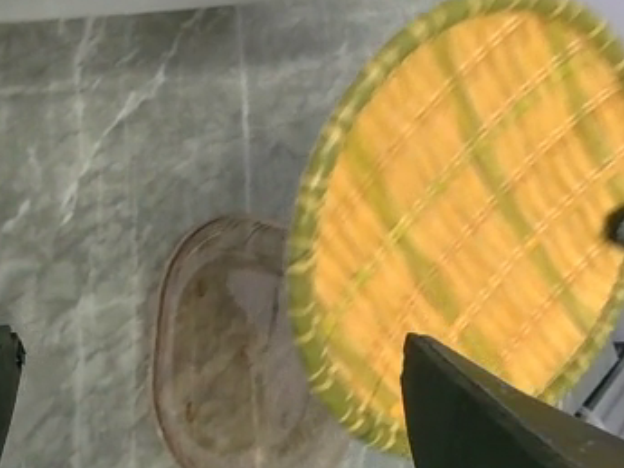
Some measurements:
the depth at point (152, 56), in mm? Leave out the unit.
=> 364
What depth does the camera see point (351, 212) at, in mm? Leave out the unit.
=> 239
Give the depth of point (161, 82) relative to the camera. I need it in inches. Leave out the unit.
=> 14.4
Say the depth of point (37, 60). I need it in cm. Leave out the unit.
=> 31.3
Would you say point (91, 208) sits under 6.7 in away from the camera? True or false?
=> False.
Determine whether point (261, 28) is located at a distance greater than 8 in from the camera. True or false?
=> True.
